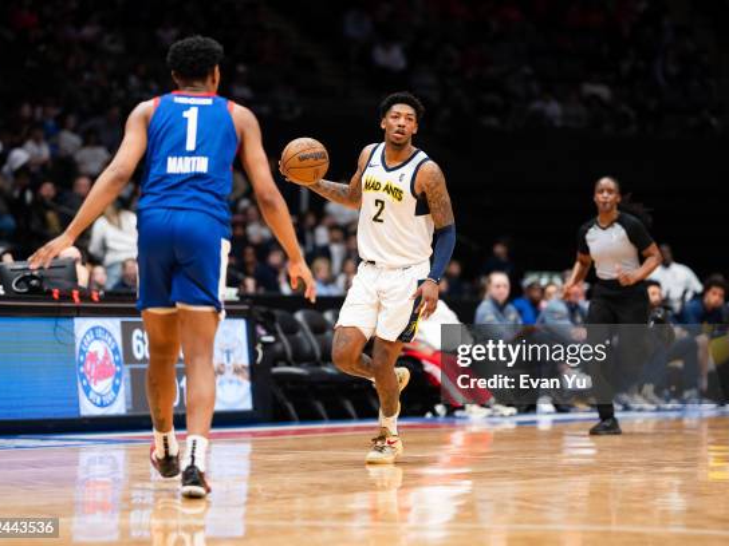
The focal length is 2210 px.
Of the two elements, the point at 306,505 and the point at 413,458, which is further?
the point at 413,458

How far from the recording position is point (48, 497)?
34.7ft

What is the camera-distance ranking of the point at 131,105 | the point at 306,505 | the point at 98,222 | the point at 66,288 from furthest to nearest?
1. the point at 131,105
2. the point at 98,222
3. the point at 66,288
4. the point at 306,505

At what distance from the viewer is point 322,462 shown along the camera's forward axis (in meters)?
13.8

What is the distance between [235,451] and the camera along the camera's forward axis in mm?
15116

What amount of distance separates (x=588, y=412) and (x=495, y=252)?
6.21m

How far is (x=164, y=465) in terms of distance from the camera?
1103 cm

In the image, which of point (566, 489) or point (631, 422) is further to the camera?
point (631, 422)

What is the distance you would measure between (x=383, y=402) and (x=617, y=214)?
5.57 metres

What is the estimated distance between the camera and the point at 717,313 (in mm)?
27839

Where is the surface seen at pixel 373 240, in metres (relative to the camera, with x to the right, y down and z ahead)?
(0.06, -0.21, 14.38)

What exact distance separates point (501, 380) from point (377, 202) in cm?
1060

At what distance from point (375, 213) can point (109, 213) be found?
10150 mm

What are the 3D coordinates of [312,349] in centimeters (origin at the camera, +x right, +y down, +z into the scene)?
(-55, 83, 2376)

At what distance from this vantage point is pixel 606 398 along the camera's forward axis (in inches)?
783

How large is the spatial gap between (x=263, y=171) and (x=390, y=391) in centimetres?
411

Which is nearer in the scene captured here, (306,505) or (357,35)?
(306,505)

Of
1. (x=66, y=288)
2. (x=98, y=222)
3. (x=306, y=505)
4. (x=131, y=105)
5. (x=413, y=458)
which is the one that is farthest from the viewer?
(x=131, y=105)

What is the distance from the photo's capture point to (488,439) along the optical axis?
58.2 ft

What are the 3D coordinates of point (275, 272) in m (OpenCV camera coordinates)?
(-1.10, -0.01, 27.34)

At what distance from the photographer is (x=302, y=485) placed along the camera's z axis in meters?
11.4

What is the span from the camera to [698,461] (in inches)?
565

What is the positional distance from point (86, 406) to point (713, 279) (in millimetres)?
11188
